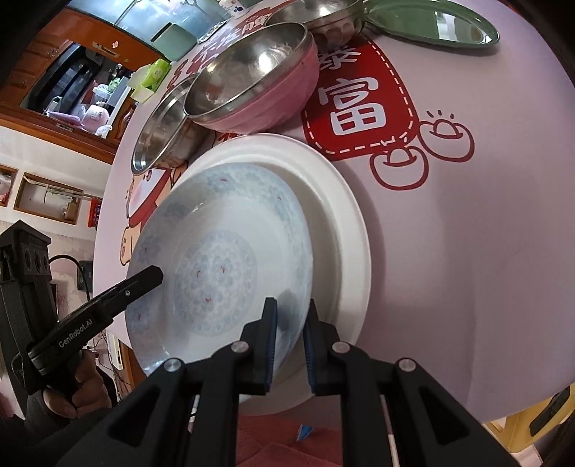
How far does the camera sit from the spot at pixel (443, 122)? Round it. 11 cm
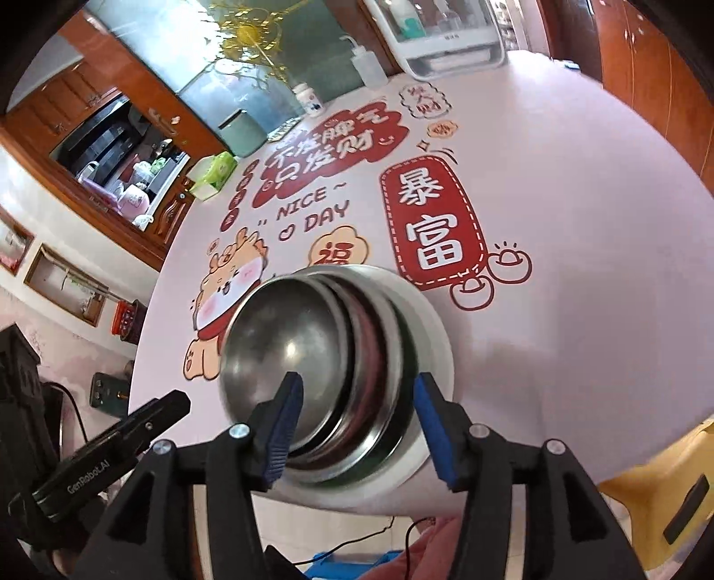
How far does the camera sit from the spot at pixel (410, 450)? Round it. 17 cm
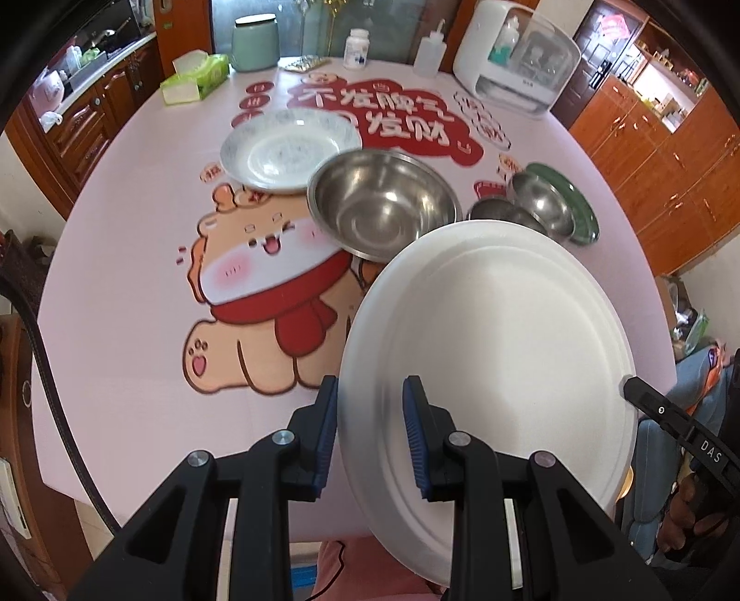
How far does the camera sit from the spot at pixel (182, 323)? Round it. 23 cm
